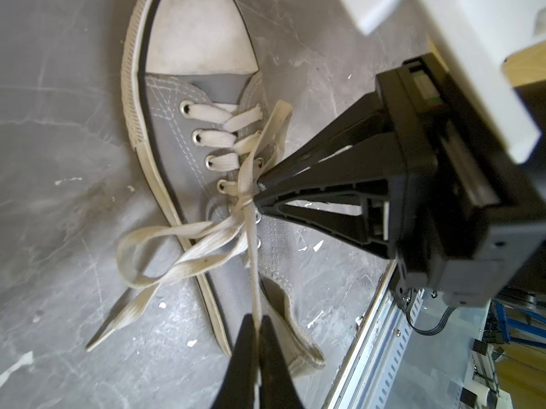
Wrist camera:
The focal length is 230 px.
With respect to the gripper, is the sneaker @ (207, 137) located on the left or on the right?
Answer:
I'm going with left.
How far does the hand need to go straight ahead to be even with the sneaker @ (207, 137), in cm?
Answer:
Looks like 7.1 cm.
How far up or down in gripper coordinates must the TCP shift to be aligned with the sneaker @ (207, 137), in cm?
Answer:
It's 5.8 cm up.
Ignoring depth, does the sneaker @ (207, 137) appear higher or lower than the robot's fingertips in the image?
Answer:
In the image, the sneaker @ (207, 137) appears higher than the robot's fingertips.
